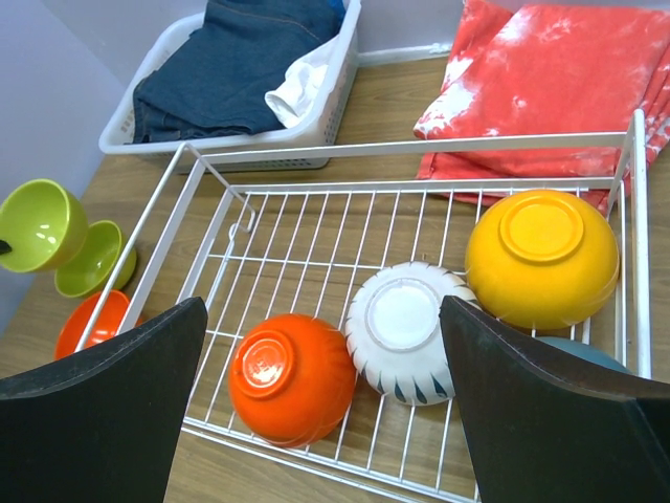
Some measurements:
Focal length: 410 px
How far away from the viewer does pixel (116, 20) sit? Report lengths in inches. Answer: 26.7 inches
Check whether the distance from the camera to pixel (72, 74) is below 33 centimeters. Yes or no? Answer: no
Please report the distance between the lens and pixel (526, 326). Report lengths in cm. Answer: 30.7 centimeters
